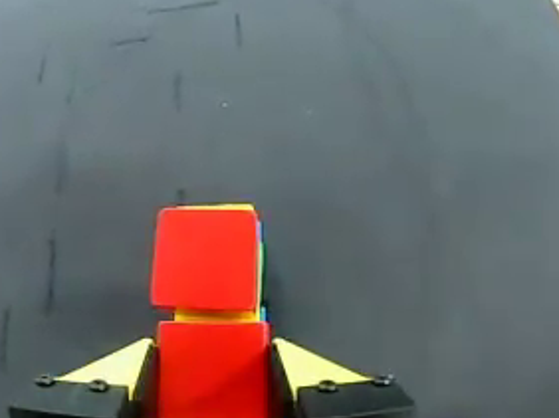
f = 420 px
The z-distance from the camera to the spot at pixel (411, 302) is 23.5 centimetres.
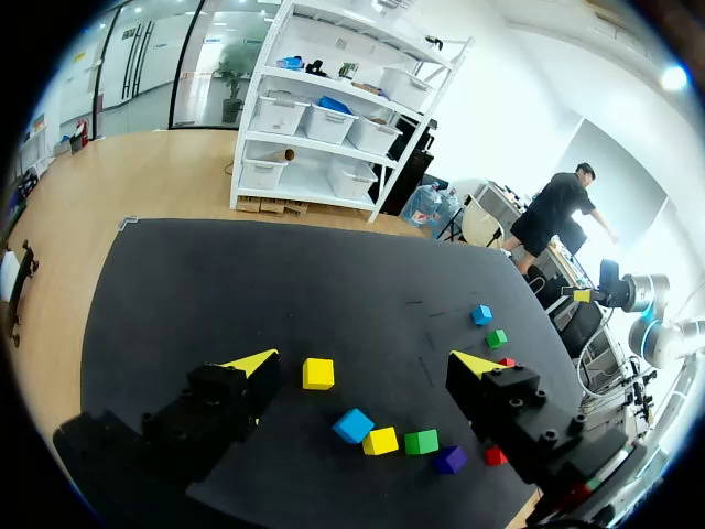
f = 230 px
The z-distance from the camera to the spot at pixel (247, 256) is 32.8 centimetres.
